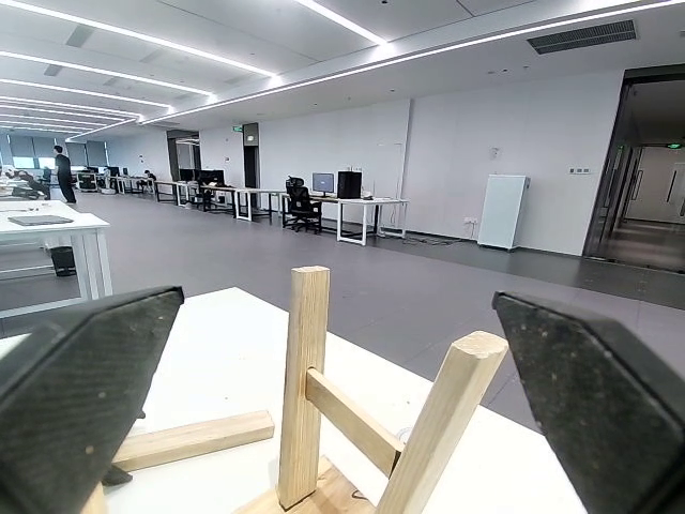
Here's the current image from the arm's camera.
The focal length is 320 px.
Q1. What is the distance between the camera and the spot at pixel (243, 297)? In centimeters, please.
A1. About 81.9 centimeters.

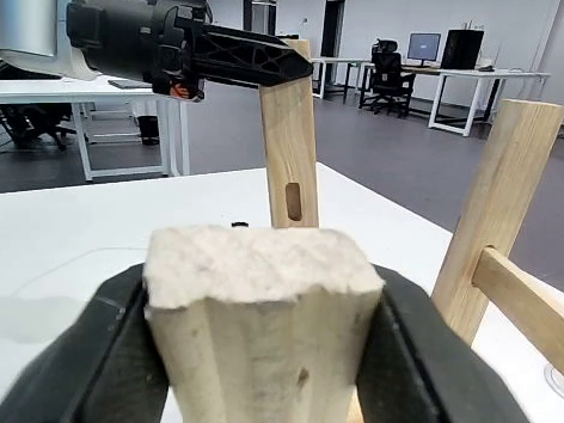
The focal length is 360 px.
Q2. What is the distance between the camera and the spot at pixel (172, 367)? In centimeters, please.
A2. About 7.1 centimeters.

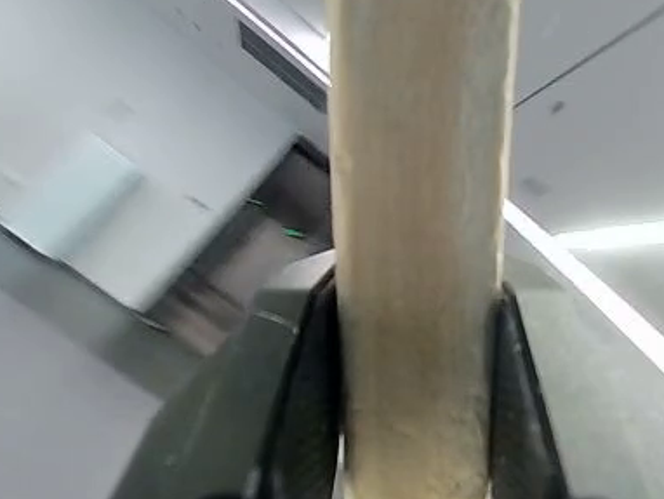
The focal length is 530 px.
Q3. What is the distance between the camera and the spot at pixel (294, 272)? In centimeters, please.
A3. About 8.4 centimeters.

